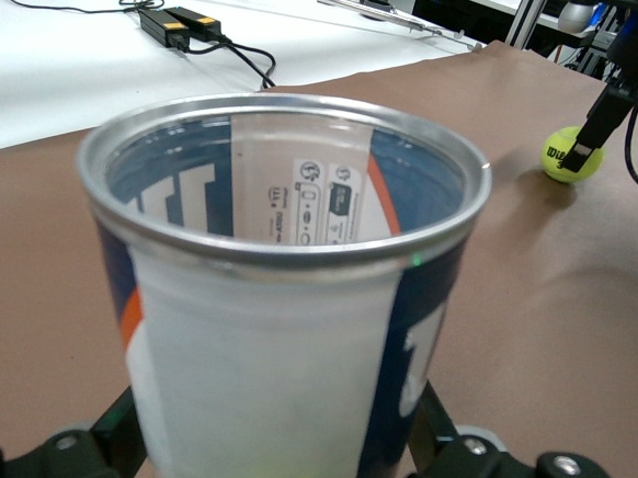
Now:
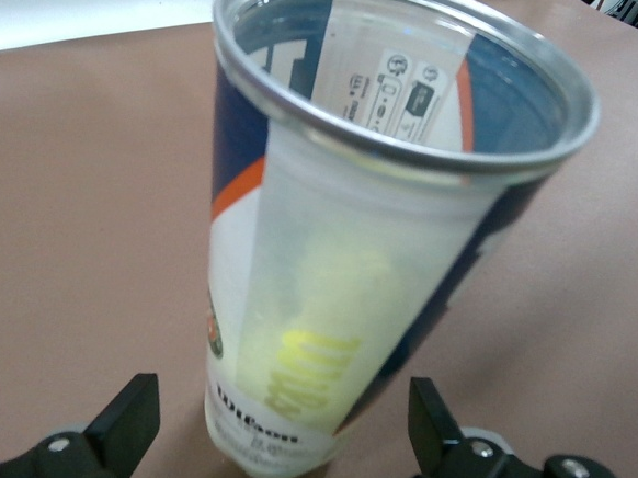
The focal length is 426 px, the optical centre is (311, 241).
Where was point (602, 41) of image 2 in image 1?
[571, 95]
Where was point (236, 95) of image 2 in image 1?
moved
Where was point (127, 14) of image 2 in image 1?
[103, 106]
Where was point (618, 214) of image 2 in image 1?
[622, 278]
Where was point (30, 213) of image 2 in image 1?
out of view
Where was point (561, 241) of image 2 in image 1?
[569, 317]
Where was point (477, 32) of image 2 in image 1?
moved
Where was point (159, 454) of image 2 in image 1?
out of view
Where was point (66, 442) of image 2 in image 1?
on the gripper
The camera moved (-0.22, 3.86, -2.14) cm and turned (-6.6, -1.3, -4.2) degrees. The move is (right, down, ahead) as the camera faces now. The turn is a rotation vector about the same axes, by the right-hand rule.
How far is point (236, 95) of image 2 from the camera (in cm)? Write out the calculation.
Same point in image 1: it moved, so can't triangulate
Estimated depth ≈ 6.6 cm
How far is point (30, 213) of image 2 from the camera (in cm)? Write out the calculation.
Same point in image 1: out of view, so can't triangulate
Estimated depth ≈ 29.1 cm
